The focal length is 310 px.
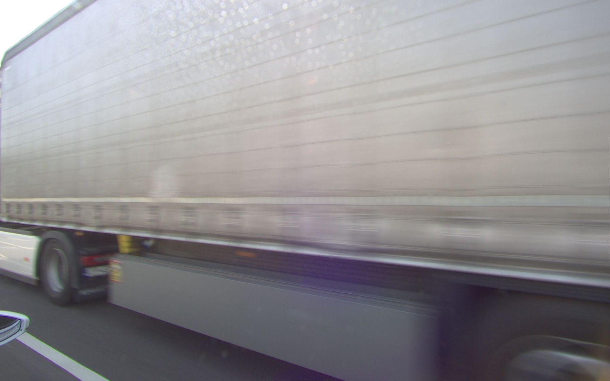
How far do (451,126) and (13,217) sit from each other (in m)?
6.82

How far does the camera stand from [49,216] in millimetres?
4402

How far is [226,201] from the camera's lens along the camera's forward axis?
2503mm

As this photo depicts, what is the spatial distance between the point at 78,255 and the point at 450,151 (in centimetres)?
458

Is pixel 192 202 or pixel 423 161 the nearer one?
pixel 423 161

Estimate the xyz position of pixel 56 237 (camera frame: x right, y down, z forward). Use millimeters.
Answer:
(-3524, 556, 4414)

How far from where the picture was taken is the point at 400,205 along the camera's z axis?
5.88ft

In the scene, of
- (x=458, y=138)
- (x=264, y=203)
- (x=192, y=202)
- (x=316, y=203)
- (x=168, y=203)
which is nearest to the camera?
(x=458, y=138)

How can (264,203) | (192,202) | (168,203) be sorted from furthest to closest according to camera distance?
(168,203)
(192,202)
(264,203)

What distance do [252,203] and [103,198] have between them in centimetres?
236

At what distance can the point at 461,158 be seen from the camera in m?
1.67

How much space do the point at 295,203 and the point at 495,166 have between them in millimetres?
1183

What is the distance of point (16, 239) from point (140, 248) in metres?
2.94

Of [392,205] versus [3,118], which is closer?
[392,205]

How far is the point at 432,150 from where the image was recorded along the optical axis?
1.75 meters

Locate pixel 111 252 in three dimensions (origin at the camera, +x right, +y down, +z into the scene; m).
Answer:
(-2.68, 0.75, 4.32)

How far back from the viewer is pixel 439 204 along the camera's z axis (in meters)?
1.75

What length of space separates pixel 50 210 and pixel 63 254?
0.67m

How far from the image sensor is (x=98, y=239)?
446 cm

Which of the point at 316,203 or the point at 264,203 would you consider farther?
the point at 264,203

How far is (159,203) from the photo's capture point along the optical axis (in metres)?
3.08

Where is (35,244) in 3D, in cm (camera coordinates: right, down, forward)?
(-417, 72, 482)

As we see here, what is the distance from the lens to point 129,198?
336cm
